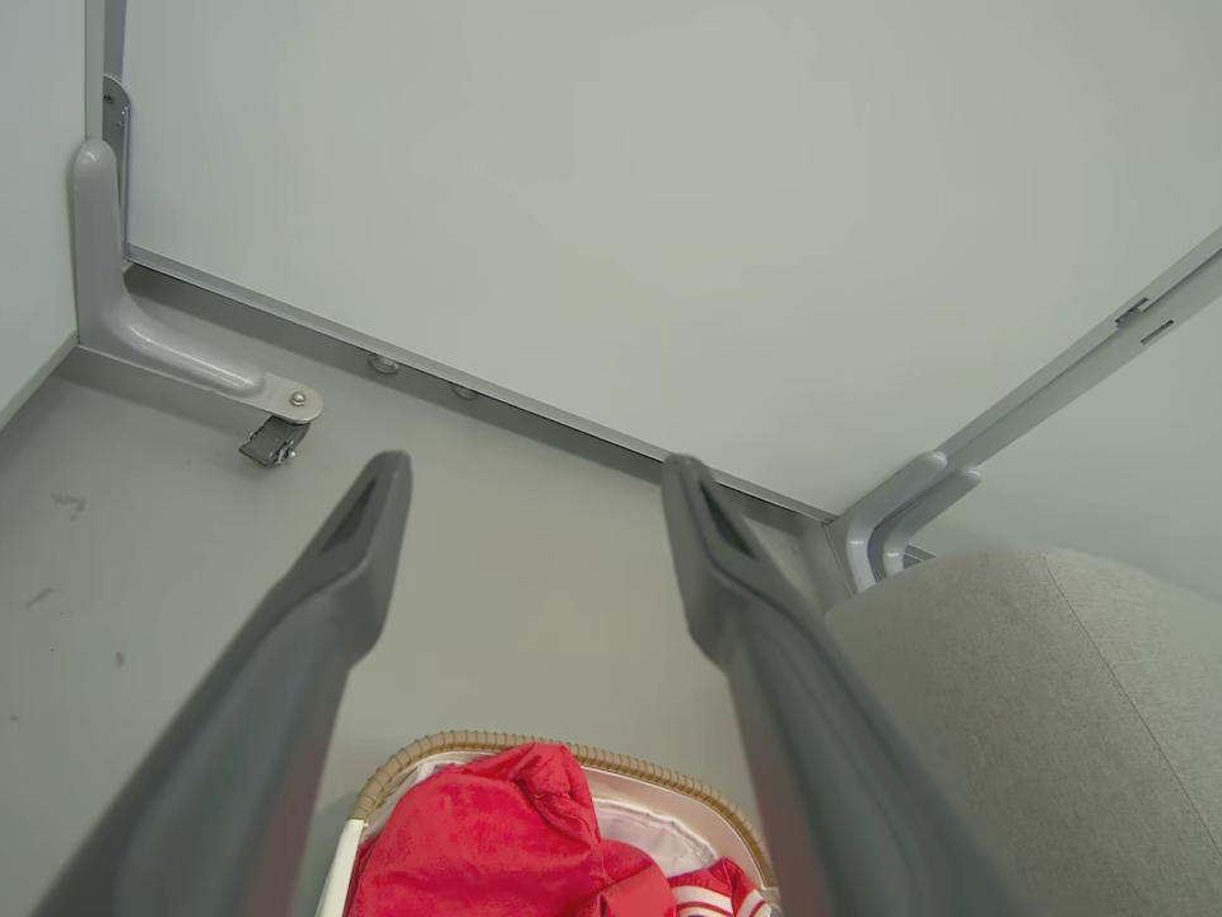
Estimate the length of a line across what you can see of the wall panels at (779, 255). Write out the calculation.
True span: about 101.3 cm
Edges: (166, 255), (1181, 255)
Apparent span = 1181 - 166 = 1015 px
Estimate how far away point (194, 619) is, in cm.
49.6
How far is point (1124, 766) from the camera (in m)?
0.396
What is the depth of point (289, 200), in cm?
57.3
